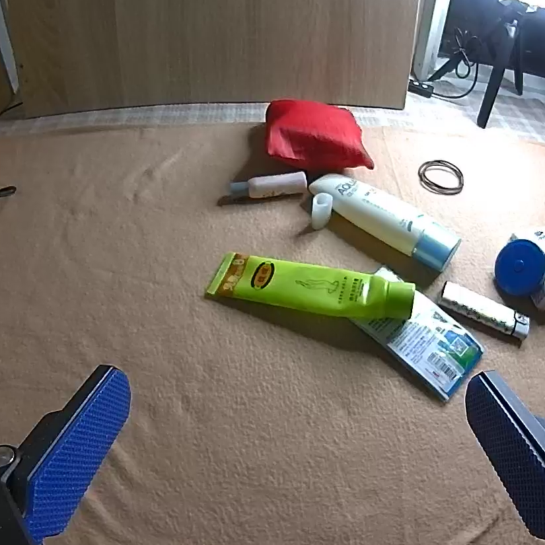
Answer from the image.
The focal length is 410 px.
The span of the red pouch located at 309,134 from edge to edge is 3.7 inches.
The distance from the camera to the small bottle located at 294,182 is 14.9 inches.
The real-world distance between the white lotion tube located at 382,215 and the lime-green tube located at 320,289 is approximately 3.6 inches.
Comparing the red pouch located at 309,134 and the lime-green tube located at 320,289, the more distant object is the red pouch.
